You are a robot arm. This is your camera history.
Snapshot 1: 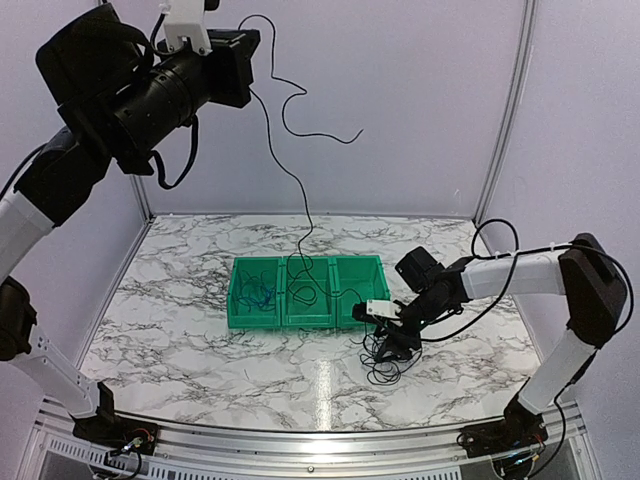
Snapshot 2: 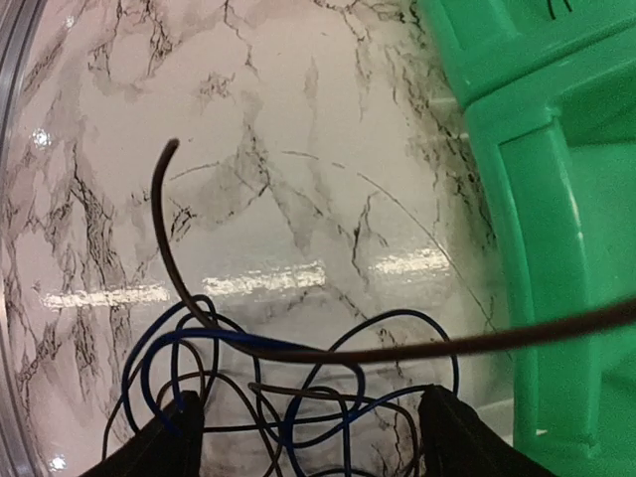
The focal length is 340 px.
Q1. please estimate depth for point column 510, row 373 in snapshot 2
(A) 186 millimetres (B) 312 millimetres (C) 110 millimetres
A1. C

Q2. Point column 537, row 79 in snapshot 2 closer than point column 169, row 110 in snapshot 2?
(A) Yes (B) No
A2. A

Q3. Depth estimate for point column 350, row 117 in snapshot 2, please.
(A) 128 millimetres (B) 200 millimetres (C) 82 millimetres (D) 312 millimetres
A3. A

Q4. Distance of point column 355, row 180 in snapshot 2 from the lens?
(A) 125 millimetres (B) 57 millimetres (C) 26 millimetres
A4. A

